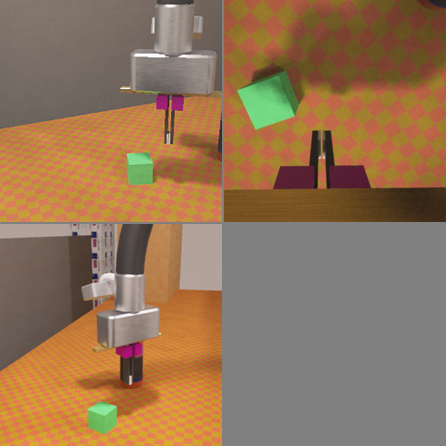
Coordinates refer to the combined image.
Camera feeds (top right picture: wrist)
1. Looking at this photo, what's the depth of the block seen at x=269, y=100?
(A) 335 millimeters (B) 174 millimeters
(B) 174 millimeters
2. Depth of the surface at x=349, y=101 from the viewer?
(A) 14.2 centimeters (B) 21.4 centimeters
(B) 21.4 centimeters
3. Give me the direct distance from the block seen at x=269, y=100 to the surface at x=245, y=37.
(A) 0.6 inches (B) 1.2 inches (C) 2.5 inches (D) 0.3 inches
(C) 2.5 inches
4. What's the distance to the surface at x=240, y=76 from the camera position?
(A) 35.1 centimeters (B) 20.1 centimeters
(B) 20.1 centimeters
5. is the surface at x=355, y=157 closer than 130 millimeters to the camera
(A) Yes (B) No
(B) No
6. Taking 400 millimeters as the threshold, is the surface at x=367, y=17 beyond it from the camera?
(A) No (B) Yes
(A) No
